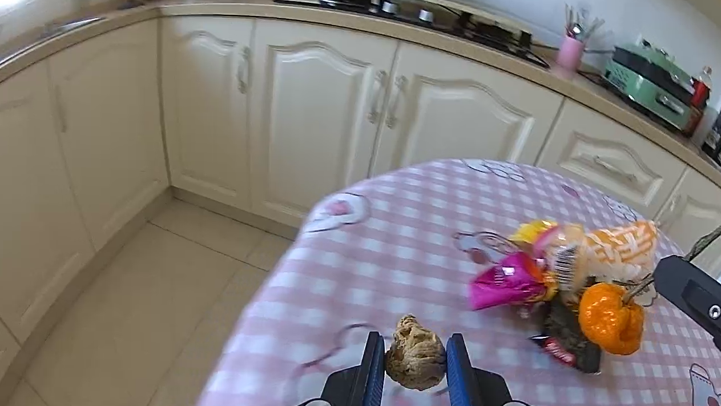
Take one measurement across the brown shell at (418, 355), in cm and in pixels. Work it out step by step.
True span ≈ 2.4 cm
Edge pixels: (406, 388), (428, 329)
Span in the image = √((428 - 406)² + (388 - 329)²) = 63 px
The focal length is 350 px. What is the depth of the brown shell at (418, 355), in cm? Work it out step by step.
Depth = focal length · true span / span in the image = 350 · 2.4 / 63 = 13.3 cm
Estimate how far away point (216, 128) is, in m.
0.960
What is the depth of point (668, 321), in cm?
28.0
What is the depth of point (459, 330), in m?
0.218
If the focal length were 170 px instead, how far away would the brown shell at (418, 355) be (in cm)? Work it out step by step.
Depth = focal length · true span / span in the image = 170 · 2.4 / 63 = 6.5 cm
